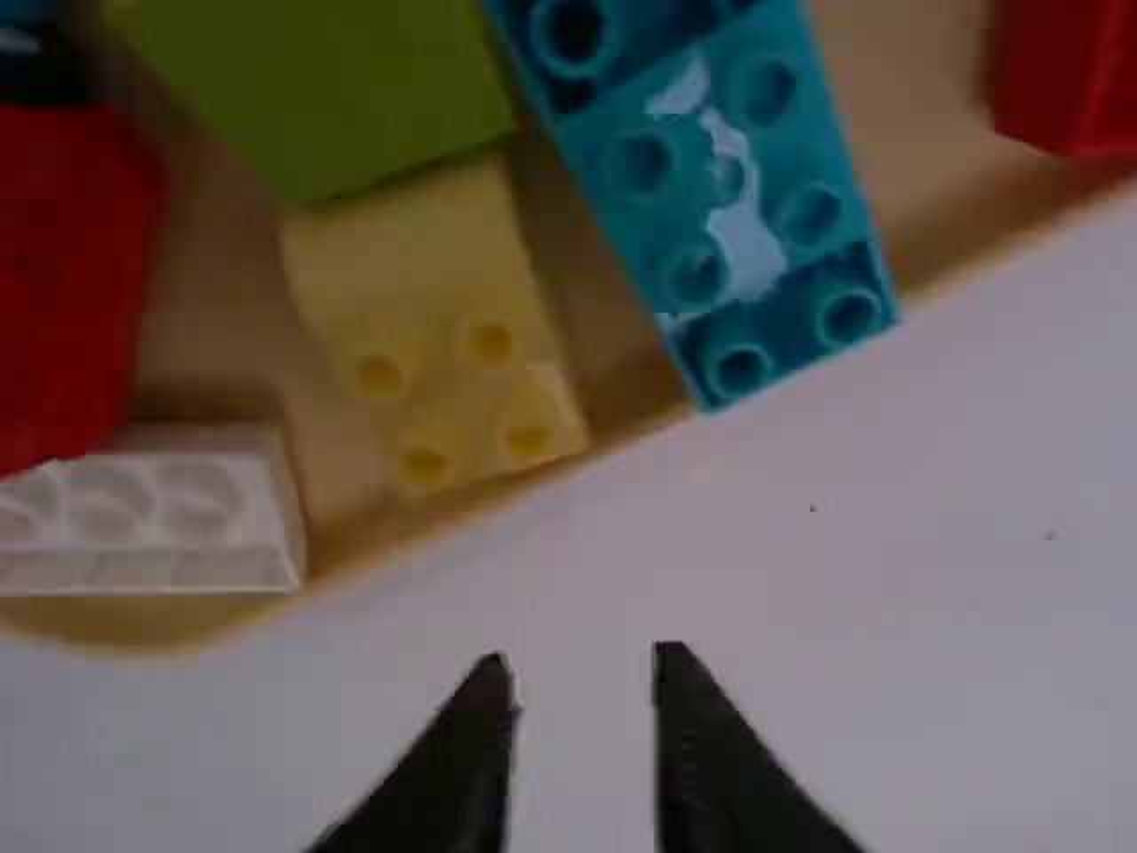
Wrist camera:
Comparing how far the green block at x=320, y=89 and the pale yellow block at x=437, y=338 are from the camera, the nearer is the green block.
The turquoise block at x=711, y=194 is at a depth of 8.8 cm.
The breadth of the pale yellow block at x=437, y=338 is about 3.2 cm.
